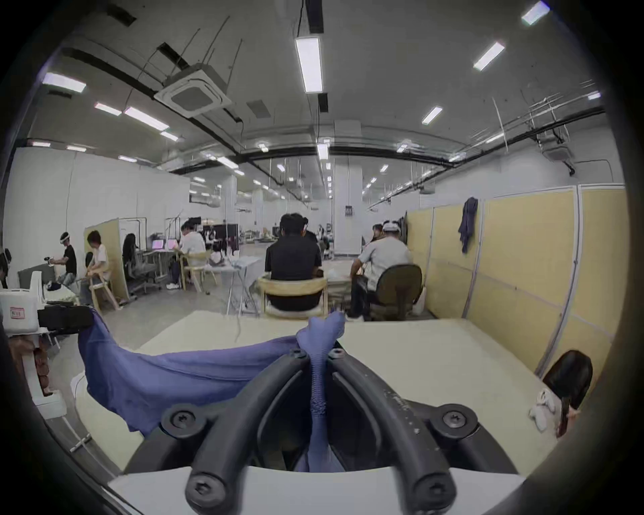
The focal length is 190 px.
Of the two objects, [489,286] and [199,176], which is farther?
[199,176]

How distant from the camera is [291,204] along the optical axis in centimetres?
748.4

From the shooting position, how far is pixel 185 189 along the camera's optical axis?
538.4cm

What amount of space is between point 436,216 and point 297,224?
182.0cm

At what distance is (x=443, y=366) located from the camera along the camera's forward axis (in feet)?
2.18

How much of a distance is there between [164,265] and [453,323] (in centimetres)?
547.7

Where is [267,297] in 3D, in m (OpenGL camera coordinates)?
(-0.438, -0.322, -1.471)

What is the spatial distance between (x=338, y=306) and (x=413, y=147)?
6.71 m

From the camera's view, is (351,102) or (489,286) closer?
(489,286)

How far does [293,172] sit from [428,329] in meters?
7.66

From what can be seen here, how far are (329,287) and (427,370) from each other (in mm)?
1551

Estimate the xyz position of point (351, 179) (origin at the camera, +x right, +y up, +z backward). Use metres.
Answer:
(1.033, 2.806, -6.427)

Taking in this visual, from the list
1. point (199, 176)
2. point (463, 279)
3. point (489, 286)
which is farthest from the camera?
point (199, 176)

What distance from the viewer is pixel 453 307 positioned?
5.402ft

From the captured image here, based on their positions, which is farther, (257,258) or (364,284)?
(257,258)

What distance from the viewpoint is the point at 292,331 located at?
104.7 cm

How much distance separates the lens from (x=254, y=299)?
2.21m

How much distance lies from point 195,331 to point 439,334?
4.806ft

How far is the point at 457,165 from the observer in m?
5.41

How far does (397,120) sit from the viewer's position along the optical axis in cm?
540.0

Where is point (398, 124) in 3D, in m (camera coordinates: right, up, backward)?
(2.895, 5.058, -5.689)

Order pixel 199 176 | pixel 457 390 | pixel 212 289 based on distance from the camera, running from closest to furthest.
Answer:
pixel 457 390 < pixel 212 289 < pixel 199 176

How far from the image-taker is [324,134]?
6245 mm
